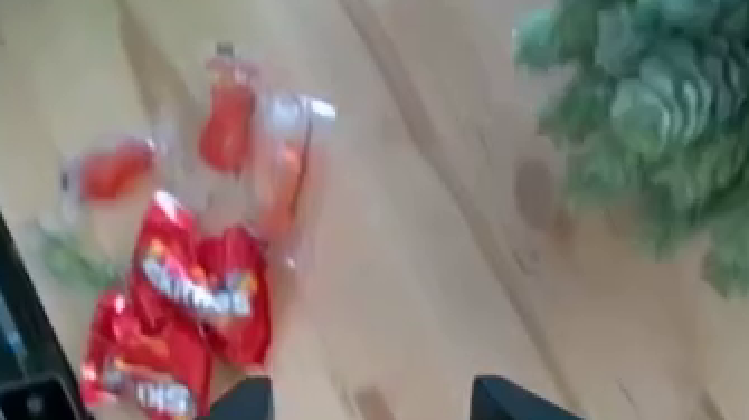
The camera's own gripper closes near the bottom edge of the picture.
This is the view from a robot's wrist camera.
[request] quick check: the shiny red candy packet at <148, 356> left or right of the tool tip
Return JSON.
[reply] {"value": "left"}
[request] How far forward is the shiny red candy packet at <148, 356>, measured from the fingertips along where the gripper points, in inches? Roughly is fine. Return JSON.
[reply] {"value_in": 8}
